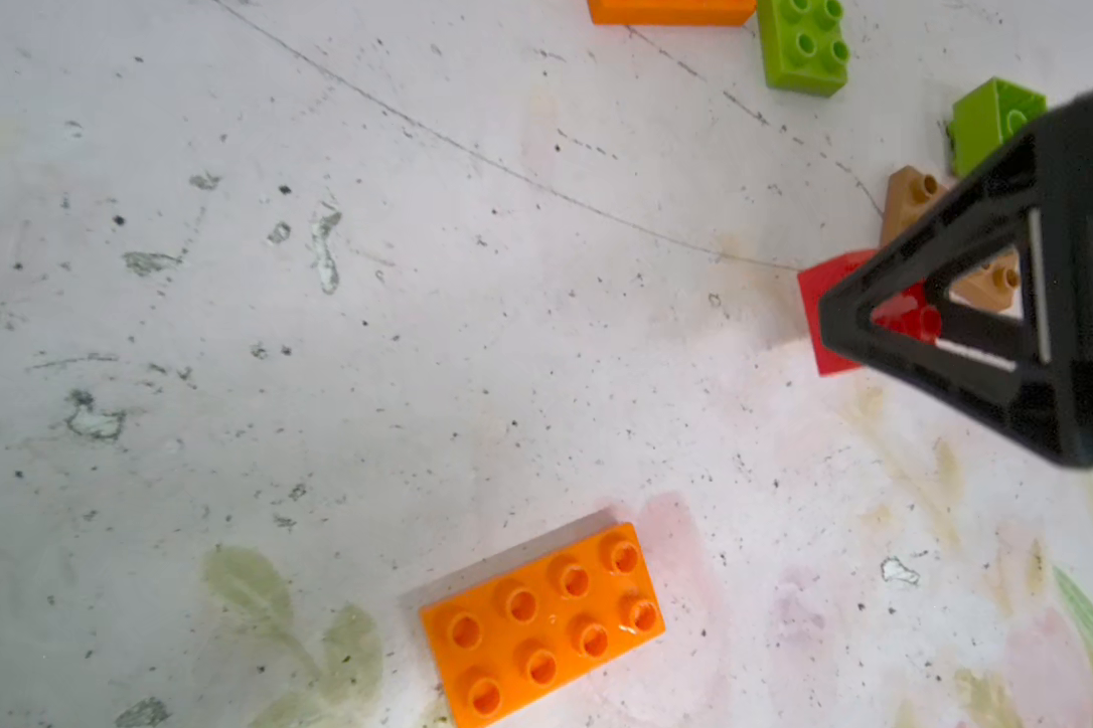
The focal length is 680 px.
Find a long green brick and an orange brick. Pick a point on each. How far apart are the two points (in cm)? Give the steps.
Long green brick: pixel (799, 11), depth ≈ 24.4 cm
Orange brick: pixel (544, 623), depth ≈ 18.1 cm
Gap across the image ≈ 20.9 cm
Depth gap = 24.4 - 18.1 = 6.3 cm
Distance = sqrt(gap across the image^2 + depth gap^2) = sqrt(20.9^2 + 6.3^2) = 21.8 cm
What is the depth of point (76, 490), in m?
0.154
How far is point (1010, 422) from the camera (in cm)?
14.6
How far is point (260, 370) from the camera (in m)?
0.172
